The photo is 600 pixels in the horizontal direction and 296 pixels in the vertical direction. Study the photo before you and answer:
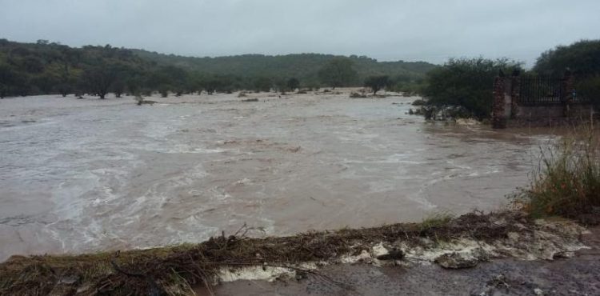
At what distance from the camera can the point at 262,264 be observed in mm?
3898

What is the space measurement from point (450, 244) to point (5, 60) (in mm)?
67773

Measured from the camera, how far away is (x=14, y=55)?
66.4 meters

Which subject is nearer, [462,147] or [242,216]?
[242,216]

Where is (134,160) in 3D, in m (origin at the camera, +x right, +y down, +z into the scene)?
(-4.75, 0.36, 13.23)

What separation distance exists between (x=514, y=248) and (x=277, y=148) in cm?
1115

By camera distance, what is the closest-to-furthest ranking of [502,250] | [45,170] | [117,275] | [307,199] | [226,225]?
[117,275] < [502,250] < [226,225] < [307,199] < [45,170]

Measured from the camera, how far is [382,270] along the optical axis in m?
3.92

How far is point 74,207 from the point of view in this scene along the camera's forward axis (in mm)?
8539

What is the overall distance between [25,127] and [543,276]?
24.0 metres

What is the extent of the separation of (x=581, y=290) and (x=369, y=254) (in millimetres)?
1662

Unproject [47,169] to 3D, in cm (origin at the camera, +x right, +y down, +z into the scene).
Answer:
(-667, 56, 1216)

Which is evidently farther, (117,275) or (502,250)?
(502,250)

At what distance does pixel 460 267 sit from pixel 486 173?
25.6 feet

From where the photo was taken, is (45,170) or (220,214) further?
(45,170)

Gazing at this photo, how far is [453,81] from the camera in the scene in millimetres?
25047

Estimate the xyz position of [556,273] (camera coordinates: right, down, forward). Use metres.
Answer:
(2.15, 1.05, 3.85)

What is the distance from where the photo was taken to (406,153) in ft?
46.8

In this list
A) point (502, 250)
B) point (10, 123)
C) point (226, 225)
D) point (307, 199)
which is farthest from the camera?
point (10, 123)

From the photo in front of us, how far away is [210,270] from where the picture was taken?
3.71 metres

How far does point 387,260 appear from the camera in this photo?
13.4 ft

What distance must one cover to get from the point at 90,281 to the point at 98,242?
350 cm

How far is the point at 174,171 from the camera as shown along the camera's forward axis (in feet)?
37.8
